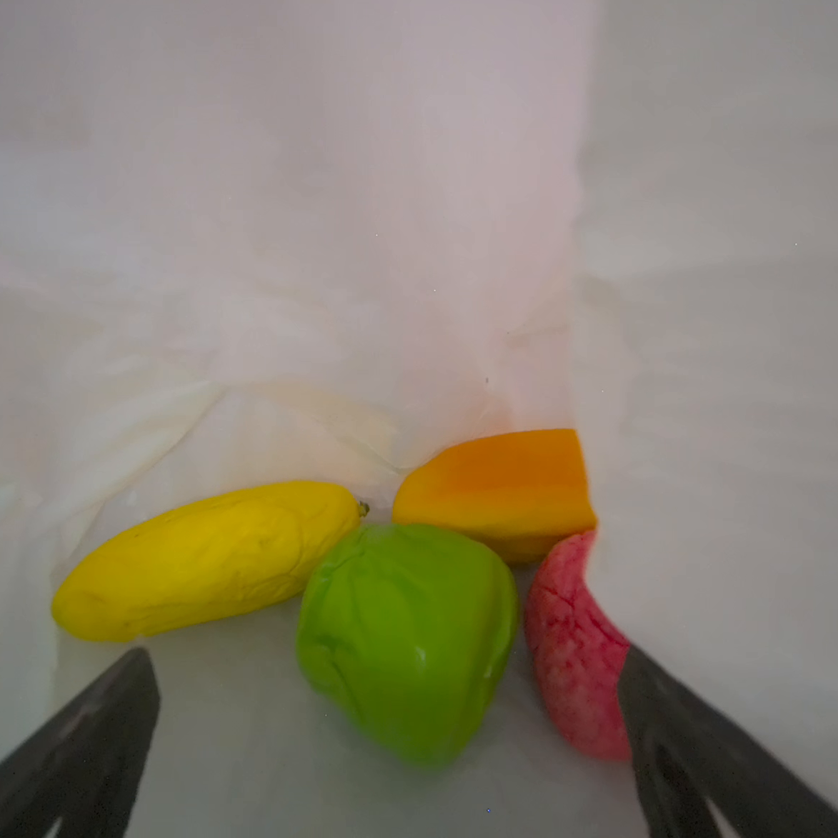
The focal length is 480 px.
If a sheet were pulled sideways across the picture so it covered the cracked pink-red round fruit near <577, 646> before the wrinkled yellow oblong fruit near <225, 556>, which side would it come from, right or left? right
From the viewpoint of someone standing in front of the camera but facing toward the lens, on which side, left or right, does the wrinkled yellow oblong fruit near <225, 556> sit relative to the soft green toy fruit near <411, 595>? right
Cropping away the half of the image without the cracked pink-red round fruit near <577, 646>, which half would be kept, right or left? right
